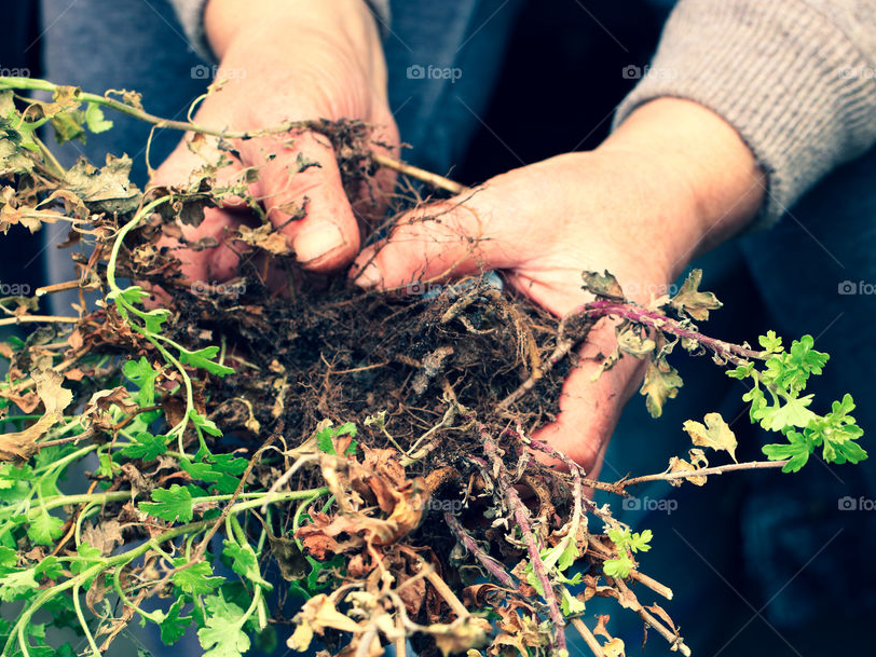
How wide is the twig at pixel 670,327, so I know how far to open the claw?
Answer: 0.5 centimeters
